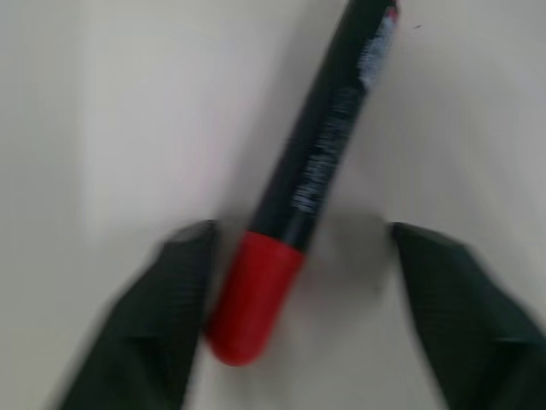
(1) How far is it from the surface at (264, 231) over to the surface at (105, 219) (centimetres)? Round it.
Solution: 5
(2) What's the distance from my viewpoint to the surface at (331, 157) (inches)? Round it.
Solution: 4
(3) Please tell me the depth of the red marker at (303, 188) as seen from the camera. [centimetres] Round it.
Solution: 9
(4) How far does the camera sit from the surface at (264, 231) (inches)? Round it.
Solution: 3
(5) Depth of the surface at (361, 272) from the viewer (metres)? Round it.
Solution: 0.10
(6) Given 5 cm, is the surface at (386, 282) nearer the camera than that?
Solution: No.
